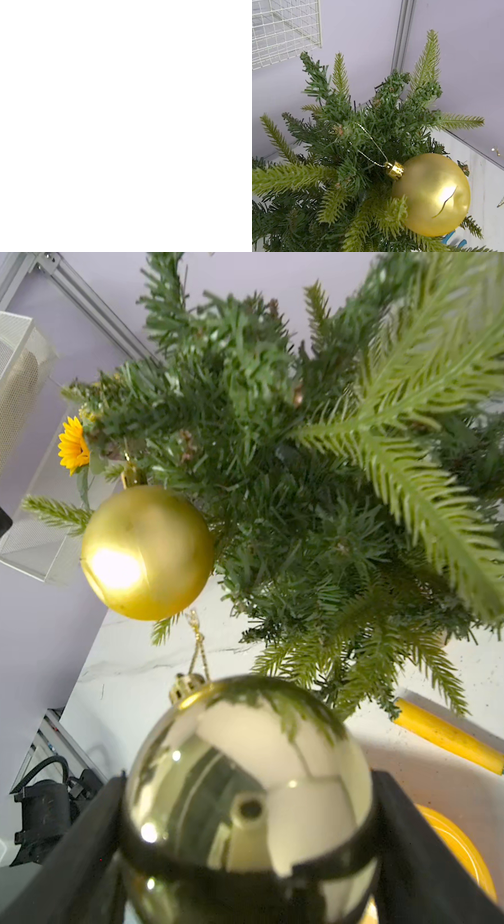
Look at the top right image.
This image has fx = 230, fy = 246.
From the camera, how far is the matte gold ornament at (432, 193)?
0.153 m.
check: width of the matte gold ornament at (432, 193) < 0.1 m?
Yes.
